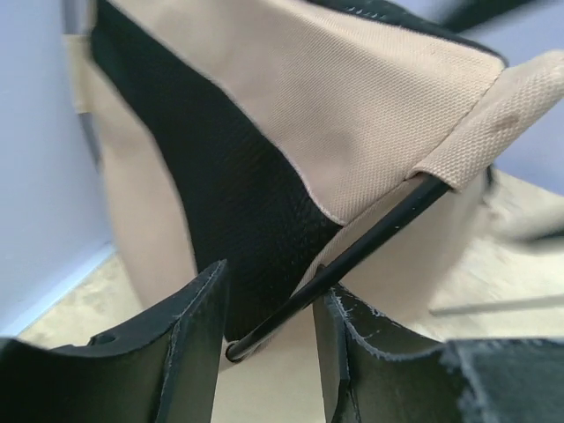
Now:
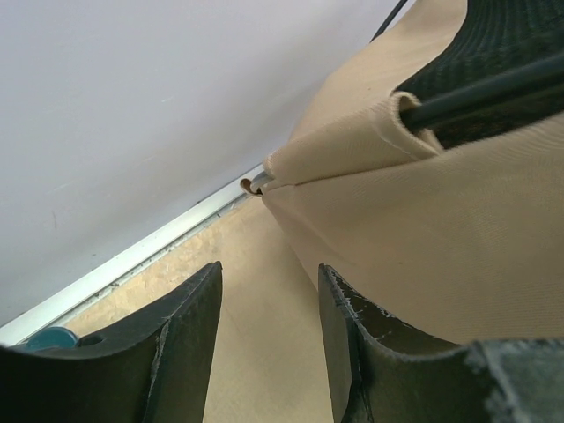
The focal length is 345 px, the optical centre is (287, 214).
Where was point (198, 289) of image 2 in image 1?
on the gripper
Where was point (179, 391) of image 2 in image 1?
on the gripper
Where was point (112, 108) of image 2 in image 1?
out of view
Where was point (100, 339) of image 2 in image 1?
on the gripper
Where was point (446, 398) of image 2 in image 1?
on the gripper
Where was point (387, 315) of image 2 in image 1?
on the gripper
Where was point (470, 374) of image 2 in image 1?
on the gripper
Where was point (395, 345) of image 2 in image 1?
on the gripper
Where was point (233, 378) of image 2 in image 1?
hidden
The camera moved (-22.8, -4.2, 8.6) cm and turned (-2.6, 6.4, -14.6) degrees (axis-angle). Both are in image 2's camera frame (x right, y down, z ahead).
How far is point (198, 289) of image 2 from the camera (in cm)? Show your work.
Match in image 1: it moves with the camera, so can't triangulate
Depth ≈ 10.8 cm
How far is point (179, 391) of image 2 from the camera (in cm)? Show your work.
Match in image 1: it moves with the camera, so can't triangulate
Depth ≈ 8.6 cm
